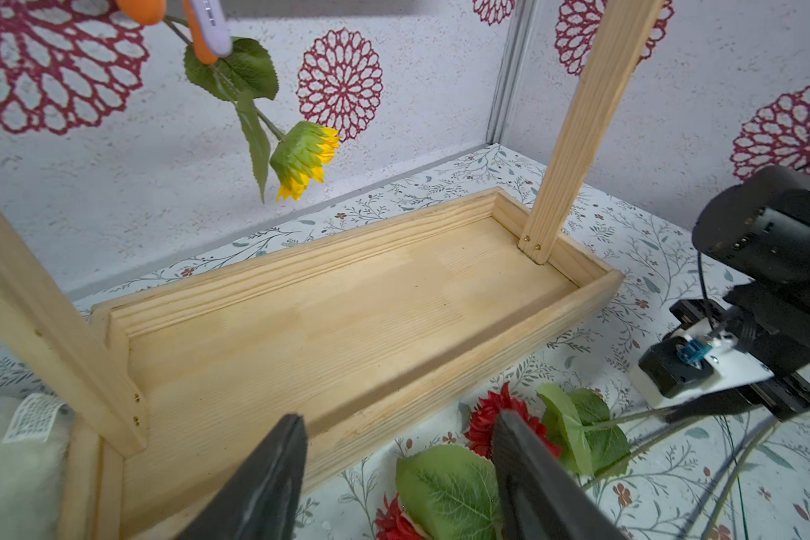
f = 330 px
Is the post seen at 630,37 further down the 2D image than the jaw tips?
no
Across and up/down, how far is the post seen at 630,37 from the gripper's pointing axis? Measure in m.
right by 0.224 / up by 0.113
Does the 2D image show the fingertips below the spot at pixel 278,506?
no
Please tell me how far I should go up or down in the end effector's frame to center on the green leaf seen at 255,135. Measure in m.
up by 0.038
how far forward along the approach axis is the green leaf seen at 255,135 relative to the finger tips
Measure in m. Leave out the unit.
0.230
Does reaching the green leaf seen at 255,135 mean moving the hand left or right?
left
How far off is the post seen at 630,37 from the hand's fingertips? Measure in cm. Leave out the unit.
40.4
